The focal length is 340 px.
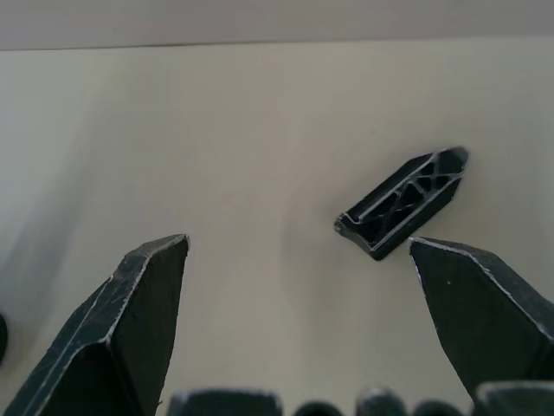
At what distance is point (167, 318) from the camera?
8.2cm

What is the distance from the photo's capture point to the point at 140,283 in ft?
0.222

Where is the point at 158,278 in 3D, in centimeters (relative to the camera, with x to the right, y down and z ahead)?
(-2.7, 1.6, 7.7)

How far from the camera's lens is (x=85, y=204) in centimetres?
21.2

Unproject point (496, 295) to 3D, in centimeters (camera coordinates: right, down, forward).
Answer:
(4.4, 1.7, 6.7)

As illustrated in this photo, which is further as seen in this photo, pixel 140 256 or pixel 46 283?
pixel 46 283

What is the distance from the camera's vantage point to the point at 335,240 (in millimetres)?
170

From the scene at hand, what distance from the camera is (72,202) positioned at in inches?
8.46

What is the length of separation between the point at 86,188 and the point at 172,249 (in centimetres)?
16.0

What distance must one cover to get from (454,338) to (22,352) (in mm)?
222

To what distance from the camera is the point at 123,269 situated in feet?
0.230

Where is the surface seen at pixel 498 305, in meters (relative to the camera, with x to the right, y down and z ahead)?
(0.044, 0.019, 0.066)

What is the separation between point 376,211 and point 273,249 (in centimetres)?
5.4

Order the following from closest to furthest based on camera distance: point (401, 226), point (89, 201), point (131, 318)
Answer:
1. point (131, 318)
2. point (401, 226)
3. point (89, 201)

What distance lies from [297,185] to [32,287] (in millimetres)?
170

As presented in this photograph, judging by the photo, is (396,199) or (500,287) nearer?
(500,287)

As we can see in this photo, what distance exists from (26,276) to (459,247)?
235 millimetres

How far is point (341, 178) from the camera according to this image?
0.588 feet

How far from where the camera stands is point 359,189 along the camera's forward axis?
0.574ft

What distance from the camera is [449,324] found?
83mm

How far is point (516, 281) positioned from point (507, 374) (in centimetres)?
1.8

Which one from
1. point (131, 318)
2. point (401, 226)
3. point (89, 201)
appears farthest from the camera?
point (89, 201)

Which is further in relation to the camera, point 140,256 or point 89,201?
point 89,201
